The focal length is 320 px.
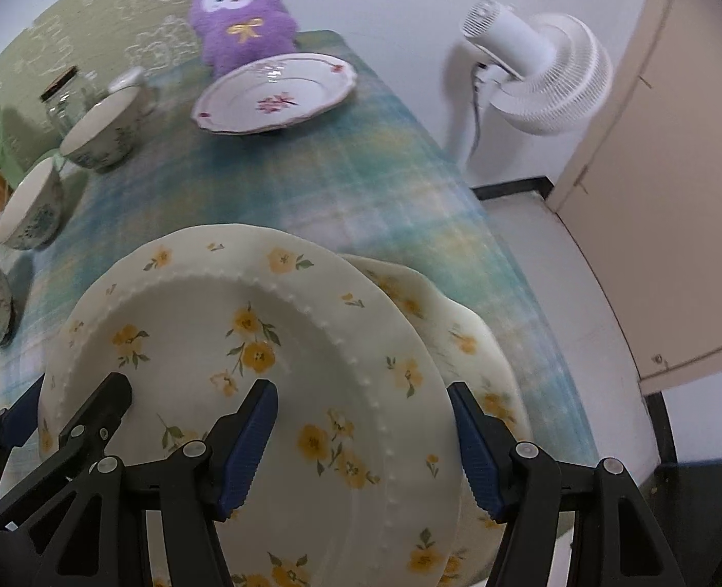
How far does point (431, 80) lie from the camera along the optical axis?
58.9 centimetres

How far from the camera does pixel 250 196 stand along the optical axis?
9.54 inches

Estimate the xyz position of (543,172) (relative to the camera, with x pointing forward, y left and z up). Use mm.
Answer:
(1057, -731, 492)

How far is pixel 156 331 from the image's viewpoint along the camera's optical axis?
122mm

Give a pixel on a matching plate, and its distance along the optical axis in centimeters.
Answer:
[464, 344], 15.2 centimeters

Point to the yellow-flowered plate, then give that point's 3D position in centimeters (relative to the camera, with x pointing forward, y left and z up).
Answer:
[259,364], at (12.4, 4.2, -2.9)

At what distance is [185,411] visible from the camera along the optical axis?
0.122m

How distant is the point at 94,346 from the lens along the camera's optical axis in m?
0.109

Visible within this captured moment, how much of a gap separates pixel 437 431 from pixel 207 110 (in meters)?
0.349

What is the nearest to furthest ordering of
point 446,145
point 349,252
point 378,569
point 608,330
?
1. point 378,569
2. point 349,252
3. point 446,145
4. point 608,330

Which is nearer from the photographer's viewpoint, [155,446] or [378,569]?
[378,569]

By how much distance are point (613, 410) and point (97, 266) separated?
1339 mm

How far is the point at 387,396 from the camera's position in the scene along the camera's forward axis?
0.099 m

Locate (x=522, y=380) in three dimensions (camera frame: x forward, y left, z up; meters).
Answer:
(0.176, -0.102, -0.054)

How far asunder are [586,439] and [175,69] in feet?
2.334

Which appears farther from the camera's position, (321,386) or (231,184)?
(231,184)

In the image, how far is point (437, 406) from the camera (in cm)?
9.7

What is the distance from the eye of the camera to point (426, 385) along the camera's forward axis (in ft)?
0.327

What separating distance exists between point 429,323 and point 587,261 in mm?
1222
